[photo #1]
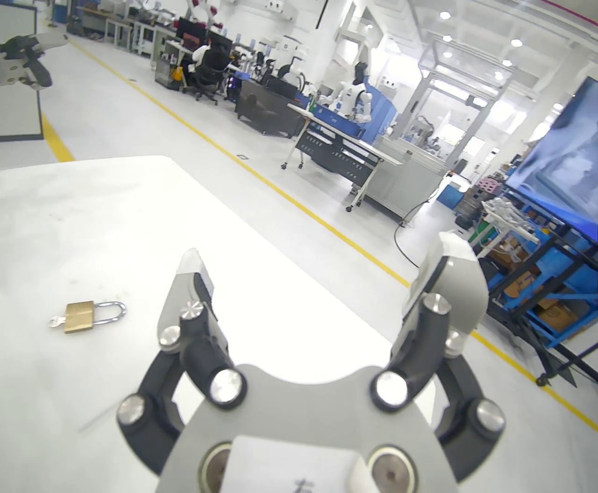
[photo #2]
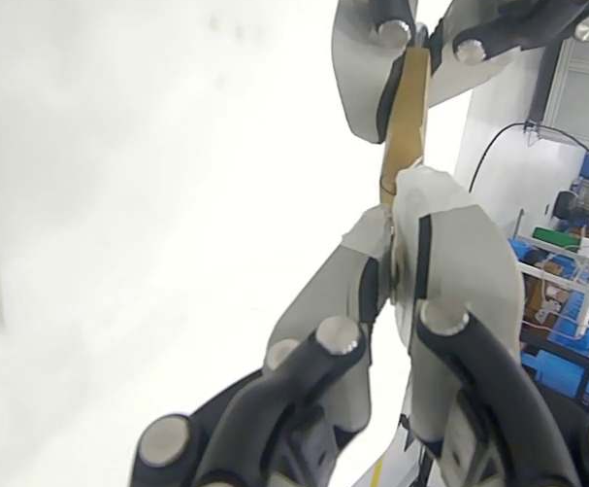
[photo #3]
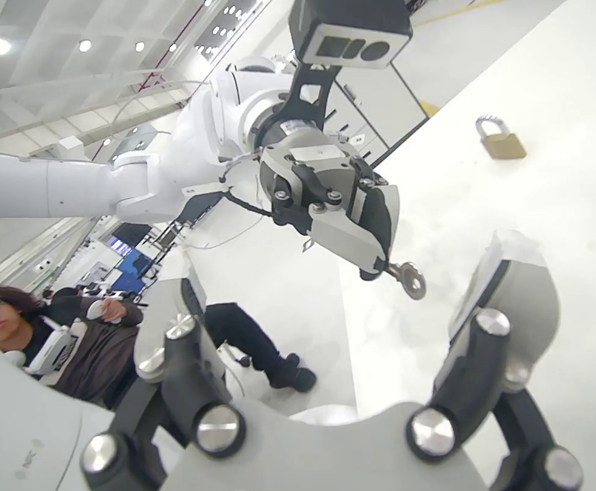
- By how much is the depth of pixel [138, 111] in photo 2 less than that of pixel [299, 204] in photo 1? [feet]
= 7.4
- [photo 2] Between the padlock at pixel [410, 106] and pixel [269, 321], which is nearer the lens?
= padlock at pixel [410, 106]
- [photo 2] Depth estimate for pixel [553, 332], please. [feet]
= 9.2
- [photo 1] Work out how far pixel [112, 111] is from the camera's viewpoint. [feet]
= 8.4
